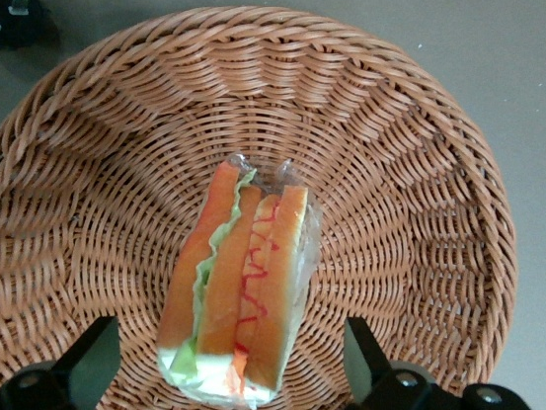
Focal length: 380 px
95 millimetres — is the surface at (408, 91) closer than that to the camera?
no
Estimate the camera's range to the surface at (174, 107). (in millimeters) Just the number.
215
Tell me the distance between the surface at (252, 155) and the surface at (408, 91). (in millimeters) Just the number.
90
